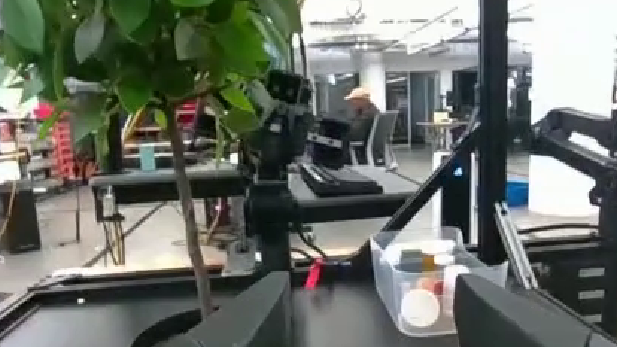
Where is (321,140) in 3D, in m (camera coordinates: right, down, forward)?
(0.017, -0.040, 0.616)

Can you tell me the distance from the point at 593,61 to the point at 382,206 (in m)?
3.957

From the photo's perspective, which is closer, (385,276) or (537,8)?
(385,276)

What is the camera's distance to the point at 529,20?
4.084 metres

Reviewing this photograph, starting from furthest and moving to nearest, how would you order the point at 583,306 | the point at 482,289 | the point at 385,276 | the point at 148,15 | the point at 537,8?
1. the point at 537,8
2. the point at 583,306
3. the point at 385,276
4. the point at 148,15
5. the point at 482,289

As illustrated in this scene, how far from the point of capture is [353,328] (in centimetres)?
55.6

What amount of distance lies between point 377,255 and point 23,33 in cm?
49.3

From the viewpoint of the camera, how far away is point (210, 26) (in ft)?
0.971

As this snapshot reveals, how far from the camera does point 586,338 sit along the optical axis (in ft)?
0.228

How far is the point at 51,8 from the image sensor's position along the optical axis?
27.6cm

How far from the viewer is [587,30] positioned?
155.70 inches

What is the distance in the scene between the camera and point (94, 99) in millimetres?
321

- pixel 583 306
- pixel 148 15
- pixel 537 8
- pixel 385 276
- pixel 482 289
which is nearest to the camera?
pixel 482 289

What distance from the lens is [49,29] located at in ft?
0.921

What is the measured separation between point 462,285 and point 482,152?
723 millimetres

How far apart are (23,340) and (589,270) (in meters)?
0.874

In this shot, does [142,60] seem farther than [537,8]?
No

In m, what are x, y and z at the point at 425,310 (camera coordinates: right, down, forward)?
(0.136, 0.159, 0.543)

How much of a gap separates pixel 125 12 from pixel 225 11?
0.065m

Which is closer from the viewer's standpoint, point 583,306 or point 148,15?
point 148,15

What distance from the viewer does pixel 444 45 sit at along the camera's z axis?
406.5 centimetres

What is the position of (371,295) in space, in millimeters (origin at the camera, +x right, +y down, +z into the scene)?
(87, 167, 647)

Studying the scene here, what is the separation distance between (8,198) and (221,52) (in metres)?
3.927
